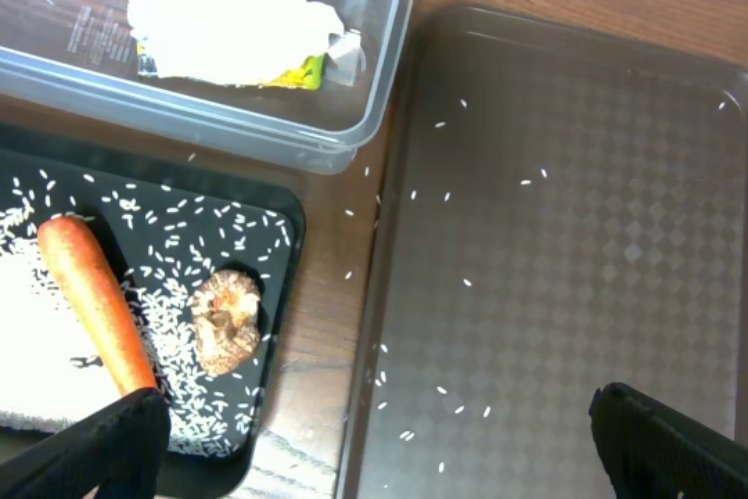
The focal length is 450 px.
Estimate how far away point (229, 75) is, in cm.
29.9
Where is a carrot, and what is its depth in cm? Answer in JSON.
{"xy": [71, 251], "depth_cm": 26.5}
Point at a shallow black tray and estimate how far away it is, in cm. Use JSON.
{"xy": [610, 254], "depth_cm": 33.3}
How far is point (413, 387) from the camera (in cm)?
30.6
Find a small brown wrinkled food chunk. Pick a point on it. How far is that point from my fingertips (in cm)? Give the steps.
Where the fingertips would meet: at (377, 409), depth: about 9.5 cm
Small brown wrinkled food chunk: at (226, 295), depth: about 28.2 cm
Ahead = object depth - fingertip depth = 28.2 - 9.5 = 18.7 cm
Right of the fingertips: about -9.7 cm
Down from the fingertips: about -0.5 cm
Distance = sqrt(ahead^2 + right^2 + down^2) = sqrt(18.7^2 + (-9.7)^2 + (-0.5)^2) = 21.1 cm
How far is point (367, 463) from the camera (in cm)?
29.8
